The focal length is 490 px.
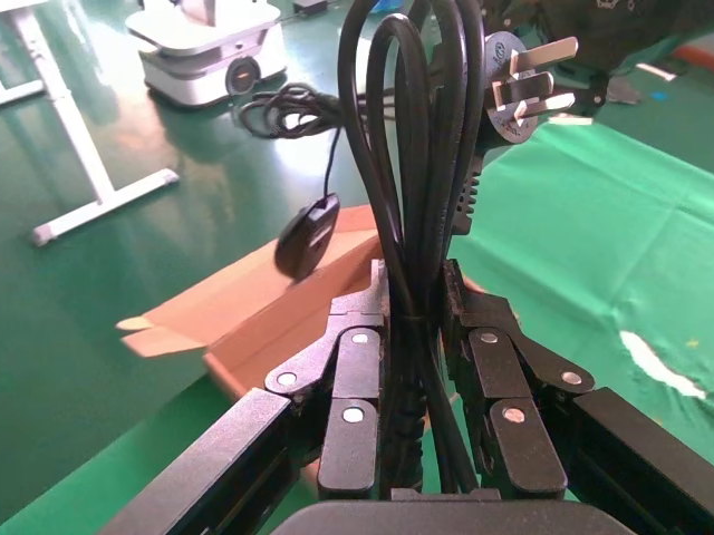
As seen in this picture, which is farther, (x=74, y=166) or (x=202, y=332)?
(x=74, y=166)

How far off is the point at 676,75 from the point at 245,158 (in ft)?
8.68

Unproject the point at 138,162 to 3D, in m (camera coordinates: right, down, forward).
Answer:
(-0.931, -0.452, 2.140)

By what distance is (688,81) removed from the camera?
2808mm

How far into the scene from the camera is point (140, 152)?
7.183 feet

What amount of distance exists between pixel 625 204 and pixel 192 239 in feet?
5.01

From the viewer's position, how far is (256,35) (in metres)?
2.54

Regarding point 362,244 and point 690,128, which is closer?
point 362,244

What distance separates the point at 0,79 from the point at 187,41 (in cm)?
105.3

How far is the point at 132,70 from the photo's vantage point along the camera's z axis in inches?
105.48

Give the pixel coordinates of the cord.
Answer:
(411, 223)

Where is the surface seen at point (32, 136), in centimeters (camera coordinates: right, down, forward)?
(-143.8, -58.3, 224.3)

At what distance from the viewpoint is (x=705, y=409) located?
1.547 ft

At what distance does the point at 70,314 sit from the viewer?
159.3 cm

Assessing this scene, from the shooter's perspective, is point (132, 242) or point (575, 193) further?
point (132, 242)

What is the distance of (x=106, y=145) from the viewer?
2.21 m

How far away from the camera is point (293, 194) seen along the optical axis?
2.04 m

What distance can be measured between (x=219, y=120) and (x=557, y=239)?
2078 mm
